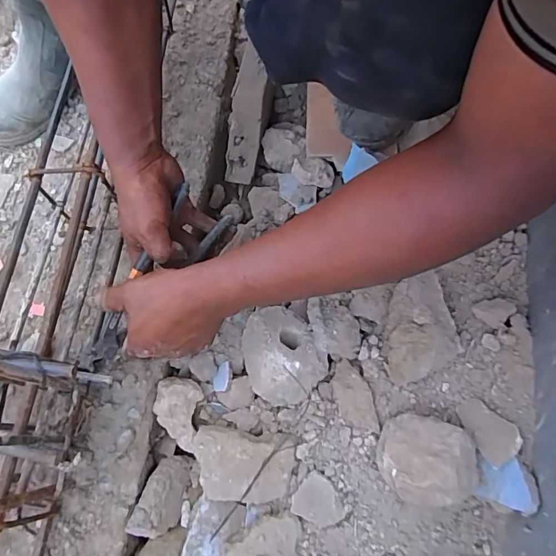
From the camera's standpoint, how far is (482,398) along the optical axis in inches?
17.18

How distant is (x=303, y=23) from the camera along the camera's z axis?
24.5 centimetres

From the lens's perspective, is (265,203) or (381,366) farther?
(265,203)

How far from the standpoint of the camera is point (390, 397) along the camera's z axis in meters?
0.465

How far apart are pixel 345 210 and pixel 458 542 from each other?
359mm

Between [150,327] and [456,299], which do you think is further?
[456,299]

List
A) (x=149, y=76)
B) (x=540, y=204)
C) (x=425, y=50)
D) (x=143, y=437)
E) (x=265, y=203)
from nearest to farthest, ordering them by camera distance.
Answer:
(x=425, y=50) < (x=540, y=204) < (x=149, y=76) < (x=143, y=437) < (x=265, y=203)

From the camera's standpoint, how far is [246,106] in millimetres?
595

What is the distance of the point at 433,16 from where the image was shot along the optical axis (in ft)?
0.695

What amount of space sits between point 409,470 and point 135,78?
1.398ft

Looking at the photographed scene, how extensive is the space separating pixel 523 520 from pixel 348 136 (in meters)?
0.442

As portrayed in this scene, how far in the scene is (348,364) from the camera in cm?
48.7

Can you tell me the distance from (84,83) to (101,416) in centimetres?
34.5

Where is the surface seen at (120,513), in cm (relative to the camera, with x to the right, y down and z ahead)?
(-16.5, 24.5, 46.1)

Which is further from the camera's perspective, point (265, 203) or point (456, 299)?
point (265, 203)

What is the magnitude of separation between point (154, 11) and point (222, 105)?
0.305 metres

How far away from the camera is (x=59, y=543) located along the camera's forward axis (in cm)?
44.9

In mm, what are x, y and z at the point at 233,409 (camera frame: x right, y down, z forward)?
(-52, 151, 512)

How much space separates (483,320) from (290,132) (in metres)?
0.347

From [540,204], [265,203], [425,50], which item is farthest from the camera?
[265,203]

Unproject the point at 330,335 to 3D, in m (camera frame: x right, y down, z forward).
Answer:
(0.054, 0.059, 0.472)

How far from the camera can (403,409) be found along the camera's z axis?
45.6cm

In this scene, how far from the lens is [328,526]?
467 millimetres
